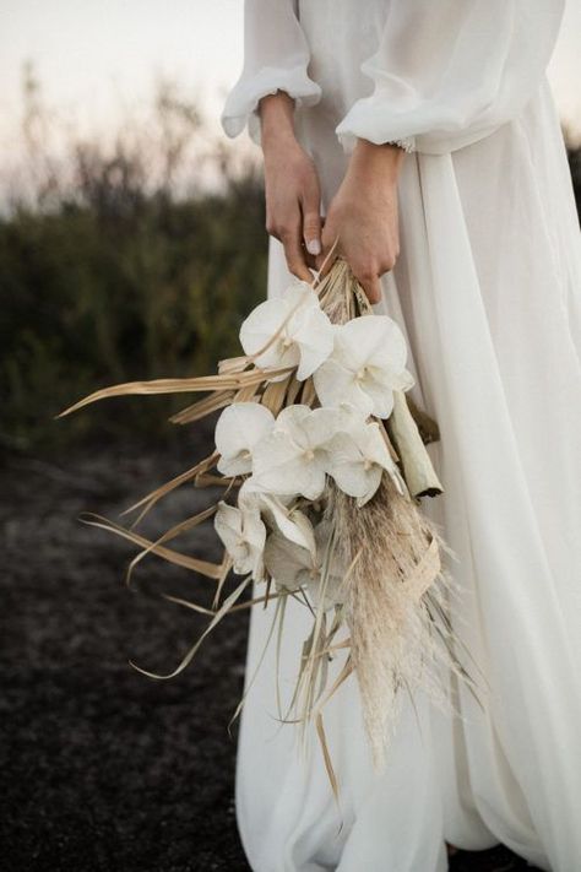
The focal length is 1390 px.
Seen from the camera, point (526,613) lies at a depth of 4.9 ft.
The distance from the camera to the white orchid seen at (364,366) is 4.5 ft.
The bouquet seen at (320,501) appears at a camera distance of 4.6 ft.
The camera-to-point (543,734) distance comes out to 4.9 ft.
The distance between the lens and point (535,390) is 5.0 ft.
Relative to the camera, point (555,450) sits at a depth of 5.0 ft.
